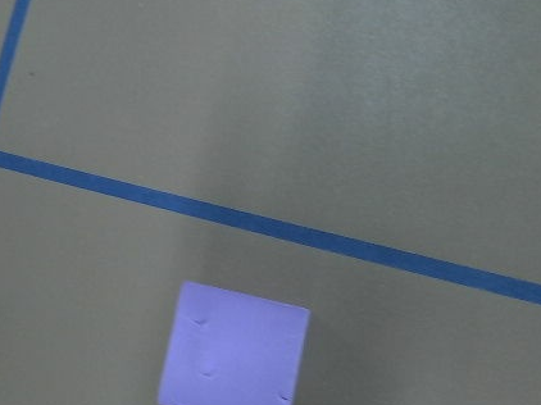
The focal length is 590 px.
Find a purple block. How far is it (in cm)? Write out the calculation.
Location: (235, 345)
Edge pixels: (170, 345), (296, 372)
Apparent span = √((296 − 170)² + (372 − 345)²) = 129 px
Real span ≈ 6.2 cm
Distance = focal length × real span / apparent span = 590 × 6.2 / 129 = 28.4 cm
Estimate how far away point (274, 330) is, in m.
0.28
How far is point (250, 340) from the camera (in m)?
0.28
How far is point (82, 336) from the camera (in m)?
0.37
